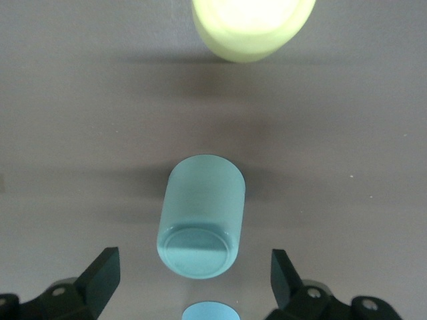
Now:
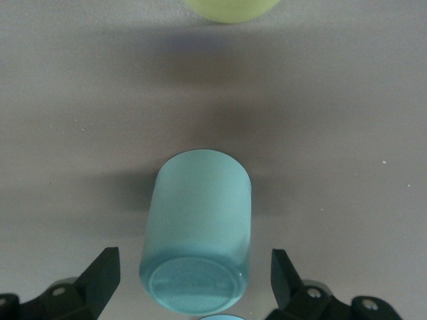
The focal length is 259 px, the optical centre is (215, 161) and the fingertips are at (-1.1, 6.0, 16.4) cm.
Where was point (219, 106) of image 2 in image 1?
[225, 121]
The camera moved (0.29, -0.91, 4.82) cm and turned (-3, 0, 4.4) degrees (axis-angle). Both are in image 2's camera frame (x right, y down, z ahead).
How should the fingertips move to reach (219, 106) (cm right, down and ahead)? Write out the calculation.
In image 1: (225, 121)
Lens distortion: small
Corrected for the turn = (225, 121) rotated by (3, 0, -4.4) degrees = (221, 106)
Shift in x = 221 − 219 = 2 px, too small to triangulate
Depth by eye ≈ 17.0 cm
Right of the camera = (x − centre x) × depth ÷ focal length = (219 − 215) × 17.0 ÷ 259 = 0.3 cm
Down from the camera = (y − centre y) × depth ÷ focal length = (106 − 161) × 17.0 ÷ 259 = -3.6 cm
Offset = (right, down, depth) − fingertips = (0.3, -3.6, 17.0) − (-1.1, 6.0, 16.4) = (1.4, -9.6, 0.6) cm
Between the fingers? no
